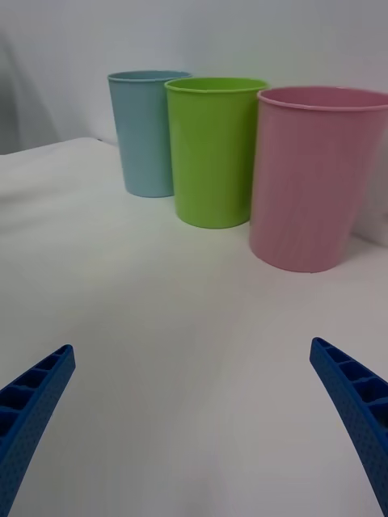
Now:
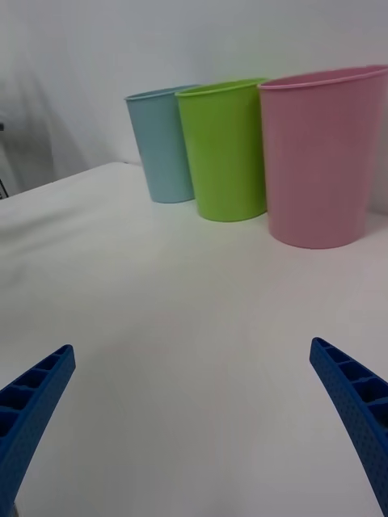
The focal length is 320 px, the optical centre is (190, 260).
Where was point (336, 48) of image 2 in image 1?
[341, 63]
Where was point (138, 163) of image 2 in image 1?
[114, 143]
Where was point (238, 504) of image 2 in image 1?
out of view
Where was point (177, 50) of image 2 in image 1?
[169, 28]
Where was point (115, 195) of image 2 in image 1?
[87, 179]
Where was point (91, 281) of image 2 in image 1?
[56, 285]
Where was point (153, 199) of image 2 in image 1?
[128, 190]
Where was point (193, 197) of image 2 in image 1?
[172, 194]
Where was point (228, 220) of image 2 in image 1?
[208, 226]
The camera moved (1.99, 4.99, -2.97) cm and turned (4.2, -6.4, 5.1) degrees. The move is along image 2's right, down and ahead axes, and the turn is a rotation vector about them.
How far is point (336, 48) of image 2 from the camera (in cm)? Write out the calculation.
Same point in image 1: (341, 63)
Lens distortion: too large to triangulate
Depth ≈ 46.7 cm
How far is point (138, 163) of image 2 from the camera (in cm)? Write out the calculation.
Same point in image 1: (114, 143)
Lens distortion: small
With the camera's turn undone = (114, 143) rotated by (-4.2, 6.4, -5.1) degrees = (144, 176)
Disparity in y = 176 - 163 = 13 px
Pixels from centre = 176 - 260 = -84 px
Depth = (focal length * move down - pixels from centre * move ahead) / disparity = (320 * 4.99 - (-84) * (-2.97)) / 13 = (1596.8 - 249.48) / 13 = 1347.32 / 13 = 103.6 cm
